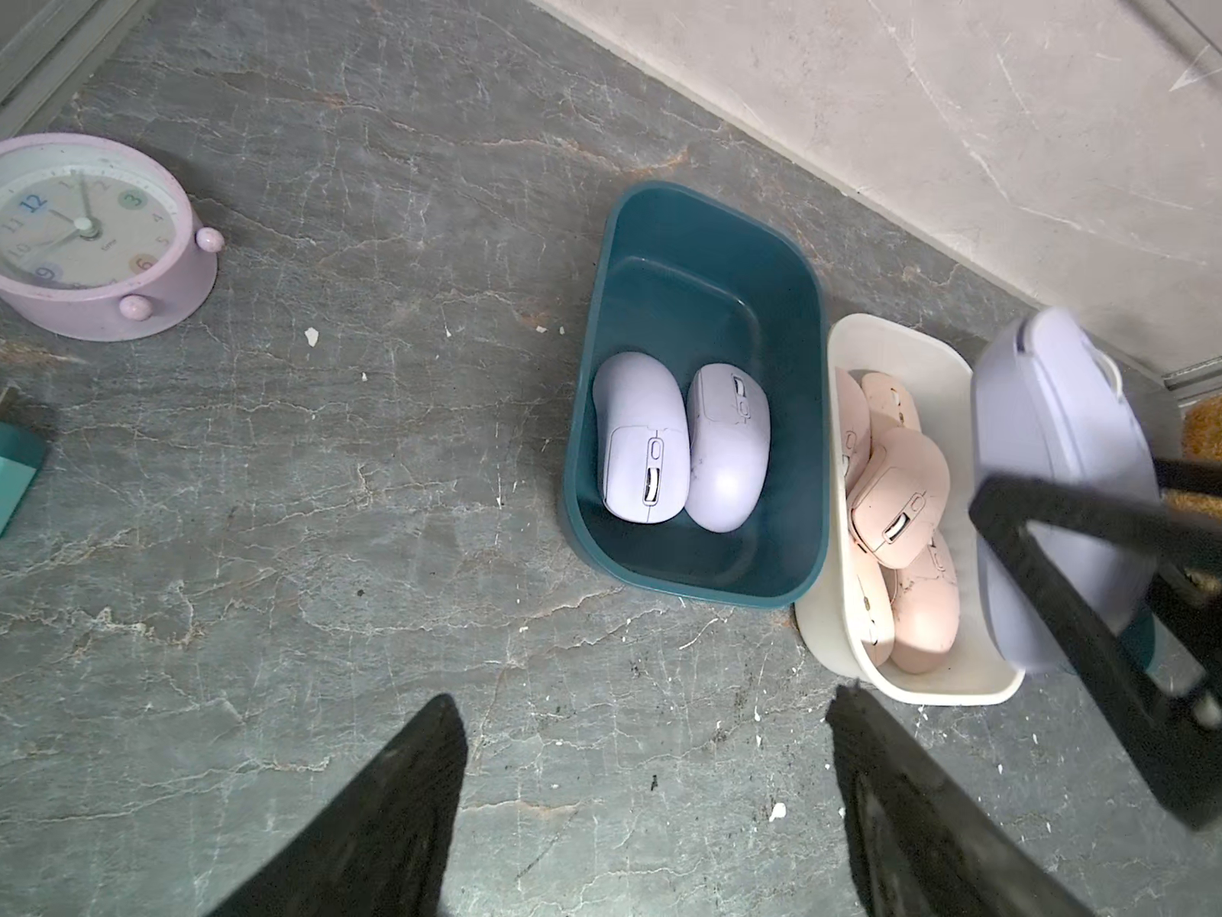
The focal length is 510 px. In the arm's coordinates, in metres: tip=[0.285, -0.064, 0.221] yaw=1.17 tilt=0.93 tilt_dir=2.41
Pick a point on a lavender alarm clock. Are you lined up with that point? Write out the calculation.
Lavender alarm clock: at (64, 218)
Spot straight below the gripper: (494, 685)
Error right in the picture ≈ -0.222 m
Error up in the picture ≈ 0.194 m
Picture right, in the arm's axes = (cos(yaw), sin(yaw)) = (cos(1.17), sin(1.17)) = (0.390, 0.921)
Picture up, in the arm's axes = (-sin(yaw), cos(yaw)) = (-0.921, 0.390)
Move = error right × picture right + error up × picture up = -0.222 × (0.390, 0.921) + 0.194 × (-0.921, 0.390) = (-0.265, -0.129) m
Goal = tip + move = (0.285, -0.064) + (-0.265, -0.129) = (0.020, -0.193) m
Distance to move = √((-0.265)² + (-0.129)²) = 0.295 m
Lined up (within 0.02 m)? 0.295 ≥ 0.02, so no
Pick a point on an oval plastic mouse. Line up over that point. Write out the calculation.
Oval plastic mouse: at (634, 387)
Spot straight below the gripper: (494, 685)
Error right in the picture ≈ 0.063 m
Error up in the picture ≈ 0.161 m
Picture right, in the arm's axes = (cos(yaw), sin(yaw)) = (cos(1.17), sin(1.17)) = (0.390, 0.921)
Picture up, in the arm's axes = (-sin(yaw), cos(yaw)) = (-0.921, 0.390)
Move = error right × picture right + error up × picture up = 0.063 × (0.390, 0.921) + 0.161 × (-0.921, 0.390) = (-0.124, 0.121) m
Goal = tip + move = (0.285, -0.064) + (-0.124, 0.121) = (0.161, 0.057) m
Distance to move = √((-0.124)² + 0.121²) = 0.173 m
Lined up to begin with (within 0.02 m)? 0.173 ≥ 0.02, so no
